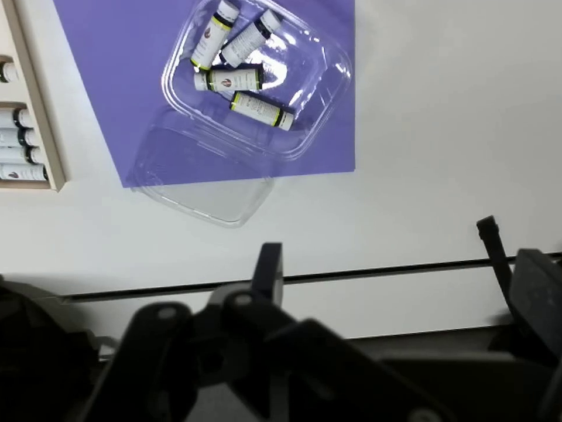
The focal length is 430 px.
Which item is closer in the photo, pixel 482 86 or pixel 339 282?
pixel 482 86

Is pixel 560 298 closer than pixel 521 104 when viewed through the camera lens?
Yes

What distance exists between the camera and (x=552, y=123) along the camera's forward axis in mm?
572

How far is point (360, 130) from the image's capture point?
57.9 centimetres

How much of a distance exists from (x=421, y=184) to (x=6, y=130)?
1.803 ft

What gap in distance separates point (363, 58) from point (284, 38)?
0.100 m

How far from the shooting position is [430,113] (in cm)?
56.5

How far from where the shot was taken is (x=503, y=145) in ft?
1.944

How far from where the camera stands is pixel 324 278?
735 millimetres

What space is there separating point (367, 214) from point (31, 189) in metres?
0.465

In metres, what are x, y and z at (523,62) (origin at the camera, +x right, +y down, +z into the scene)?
(0.311, -0.191, 0.526)

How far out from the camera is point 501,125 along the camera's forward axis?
1.886 ft

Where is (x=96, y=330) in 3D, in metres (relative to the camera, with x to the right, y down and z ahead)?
(-0.325, 0.213, 0.798)

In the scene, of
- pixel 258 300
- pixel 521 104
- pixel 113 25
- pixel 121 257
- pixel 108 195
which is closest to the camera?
pixel 258 300

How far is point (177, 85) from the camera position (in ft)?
1.771

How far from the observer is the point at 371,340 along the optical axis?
826 millimetres

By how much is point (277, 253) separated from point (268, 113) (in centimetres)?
41.8
